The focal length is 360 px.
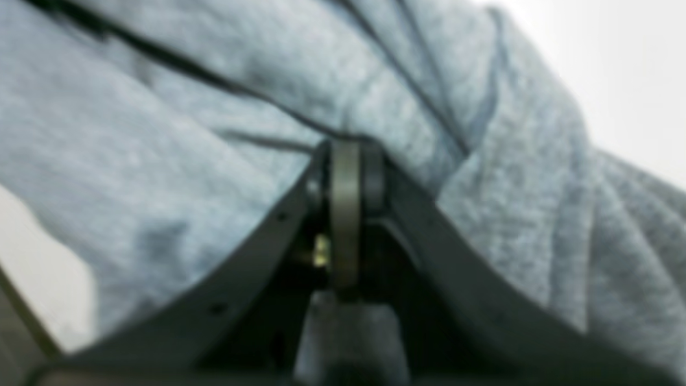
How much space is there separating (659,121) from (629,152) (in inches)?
0.45

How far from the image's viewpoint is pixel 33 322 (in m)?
0.169

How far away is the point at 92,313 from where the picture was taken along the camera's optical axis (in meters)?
0.160

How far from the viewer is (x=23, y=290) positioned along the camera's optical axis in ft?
0.559

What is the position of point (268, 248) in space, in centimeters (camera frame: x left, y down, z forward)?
(1.5, 1.1, 7.4)

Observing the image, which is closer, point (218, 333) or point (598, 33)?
point (218, 333)

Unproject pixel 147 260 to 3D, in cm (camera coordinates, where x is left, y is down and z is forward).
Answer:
(7.5, 2.6, 13.9)

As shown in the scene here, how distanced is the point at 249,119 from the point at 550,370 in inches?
4.55

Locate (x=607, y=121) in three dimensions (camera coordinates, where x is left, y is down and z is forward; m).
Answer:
(-0.076, -0.020, 0.099)

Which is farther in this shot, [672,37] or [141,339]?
[672,37]

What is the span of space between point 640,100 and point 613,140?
1.3 centimetres

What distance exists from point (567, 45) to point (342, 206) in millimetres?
81

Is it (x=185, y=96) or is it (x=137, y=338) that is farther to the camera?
(x=185, y=96)

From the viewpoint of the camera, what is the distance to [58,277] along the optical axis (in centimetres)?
16.6

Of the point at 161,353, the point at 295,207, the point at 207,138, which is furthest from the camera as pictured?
the point at 207,138

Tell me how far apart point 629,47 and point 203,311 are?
125mm

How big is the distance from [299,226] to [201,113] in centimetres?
7.8

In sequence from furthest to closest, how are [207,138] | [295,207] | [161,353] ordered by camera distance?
[207,138] > [295,207] > [161,353]

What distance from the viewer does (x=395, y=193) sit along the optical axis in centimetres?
9.2

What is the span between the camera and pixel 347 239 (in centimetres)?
9.3

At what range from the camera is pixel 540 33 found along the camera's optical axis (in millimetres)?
102

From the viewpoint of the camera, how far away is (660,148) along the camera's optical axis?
96mm

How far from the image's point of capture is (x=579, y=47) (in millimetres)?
100
